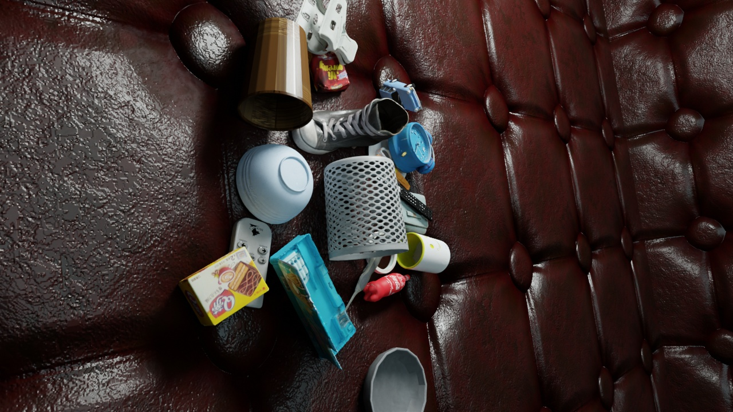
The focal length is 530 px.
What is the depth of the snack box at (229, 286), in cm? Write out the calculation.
Edges: (191, 306), (257, 268)
True size across the view ≈ 12.1 cm
Apparent size = √((257 − 191)² + (306 − 268)²) = 76 px
Depth = focal length × true size ÷ apparent size = 530 × 12.1 ÷ 76 = 84.4 cm
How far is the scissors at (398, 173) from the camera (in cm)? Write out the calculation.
Edges: (379, 148), (410, 187)
True size across the view ≈ 11.5 cm
Apparent size = √((410 − 379)² + (187 − 148)²) = 50 px
Depth = focal length × true size ÷ apparent size = 530 × 11.5 ÷ 50 = 121.9 cm
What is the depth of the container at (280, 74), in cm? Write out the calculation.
Edges: (295, 22), (267, 130)
True size across the view ≈ 20.2 cm
Apparent size = √((295 − 267)² + (130 − 22)²) = 112 px
Depth = focal length × true size ÷ apparent size = 530 × 20.2 ÷ 112 = 95.6 cm
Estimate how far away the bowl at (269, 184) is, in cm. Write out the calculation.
Edges: (274, 144), (274, 224)
True size across the view ≈ 14.5 cm
Apparent size = 224 − 144 = 80 px
Depth = focal length × true size ÷ apparent size = 530 × 14.5 ÷ 80 = 96.1 cm
